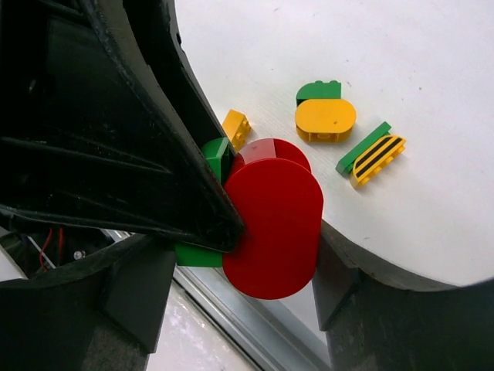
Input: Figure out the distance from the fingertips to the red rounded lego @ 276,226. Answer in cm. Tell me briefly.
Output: Something like 4 cm.
